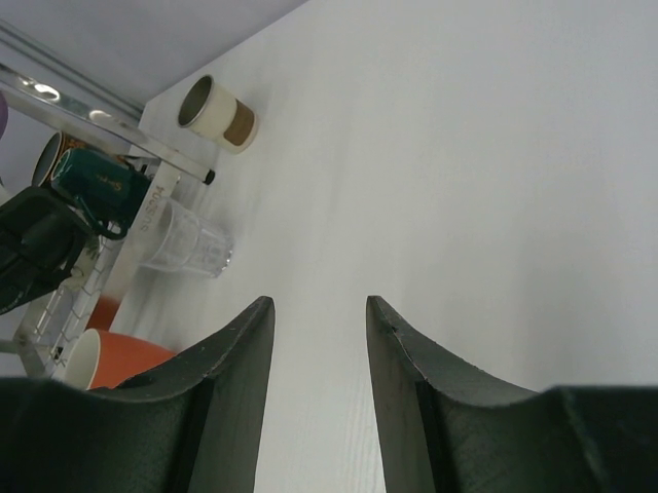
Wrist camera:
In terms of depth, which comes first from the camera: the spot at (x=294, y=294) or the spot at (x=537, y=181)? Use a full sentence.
Between the spot at (x=294, y=294) and the spot at (x=537, y=181), the one more in the foreground is the spot at (x=537, y=181).
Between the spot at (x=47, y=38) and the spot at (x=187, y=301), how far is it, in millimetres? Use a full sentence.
distance from the spot at (x=187, y=301) to the spot at (x=47, y=38) is roughly 632mm
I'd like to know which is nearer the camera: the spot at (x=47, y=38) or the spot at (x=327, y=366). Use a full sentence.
Between the spot at (x=47, y=38) and the spot at (x=327, y=366), the one closer to the camera is the spot at (x=327, y=366).
